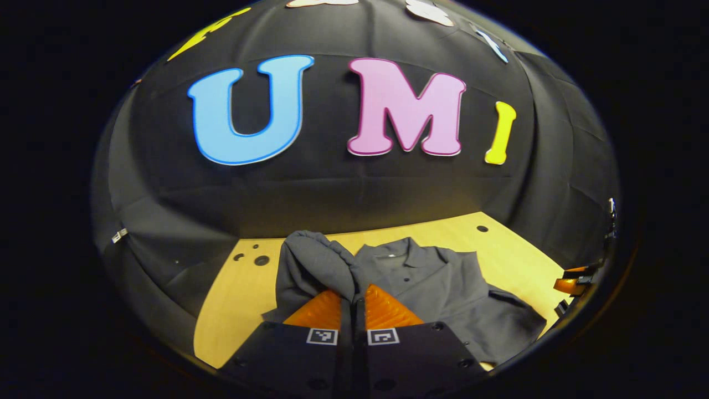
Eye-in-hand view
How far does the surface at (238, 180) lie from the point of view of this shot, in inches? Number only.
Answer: 15.8
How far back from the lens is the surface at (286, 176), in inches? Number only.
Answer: 17.0
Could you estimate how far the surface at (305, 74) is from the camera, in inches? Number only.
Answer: 11.7
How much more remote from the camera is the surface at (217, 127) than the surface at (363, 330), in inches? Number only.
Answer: 9.0
